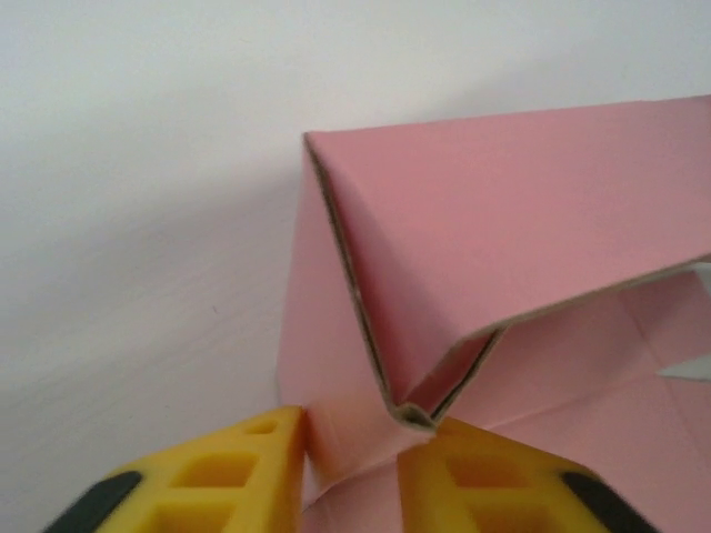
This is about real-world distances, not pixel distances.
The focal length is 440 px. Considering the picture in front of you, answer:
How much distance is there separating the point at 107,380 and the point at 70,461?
0.078 feet

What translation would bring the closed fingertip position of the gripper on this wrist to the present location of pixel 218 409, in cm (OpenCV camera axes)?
(-4.5, 1.1, 4.6)

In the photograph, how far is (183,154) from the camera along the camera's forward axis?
17.8 centimetres

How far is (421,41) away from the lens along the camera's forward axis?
246 millimetres

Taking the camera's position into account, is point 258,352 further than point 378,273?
Yes

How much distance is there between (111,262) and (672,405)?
229 millimetres

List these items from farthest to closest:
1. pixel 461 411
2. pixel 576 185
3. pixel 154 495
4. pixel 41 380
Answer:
pixel 461 411, pixel 41 380, pixel 576 185, pixel 154 495

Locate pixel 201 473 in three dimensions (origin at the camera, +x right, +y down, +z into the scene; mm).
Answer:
(-24, 33, 69)

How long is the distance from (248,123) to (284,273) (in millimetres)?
75

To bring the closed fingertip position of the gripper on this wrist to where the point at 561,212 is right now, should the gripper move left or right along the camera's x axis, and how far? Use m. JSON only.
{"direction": "right", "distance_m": 0.034}

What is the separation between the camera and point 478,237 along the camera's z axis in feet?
0.22

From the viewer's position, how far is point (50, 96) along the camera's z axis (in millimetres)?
177

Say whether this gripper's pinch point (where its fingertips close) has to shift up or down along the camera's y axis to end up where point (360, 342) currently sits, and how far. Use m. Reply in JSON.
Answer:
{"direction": "up", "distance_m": 0.023}

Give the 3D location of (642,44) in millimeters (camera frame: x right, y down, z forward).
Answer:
(203, -154, 300)

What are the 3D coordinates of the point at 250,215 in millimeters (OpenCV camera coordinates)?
(-40, -20, 173)

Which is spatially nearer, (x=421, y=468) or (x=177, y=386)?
(x=421, y=468)

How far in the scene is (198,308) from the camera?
152 mm

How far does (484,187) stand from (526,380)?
0.12 meters

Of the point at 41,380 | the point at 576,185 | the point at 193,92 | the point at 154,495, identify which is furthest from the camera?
the point at 193,92

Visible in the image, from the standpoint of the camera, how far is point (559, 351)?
0.580ft

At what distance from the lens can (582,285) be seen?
6.5cm

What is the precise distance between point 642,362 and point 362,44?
0.677 ft

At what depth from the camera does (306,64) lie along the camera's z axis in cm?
21.8

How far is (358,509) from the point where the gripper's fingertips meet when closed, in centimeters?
6.0

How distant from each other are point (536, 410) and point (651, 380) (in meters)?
0.06

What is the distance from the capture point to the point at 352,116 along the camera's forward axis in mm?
209
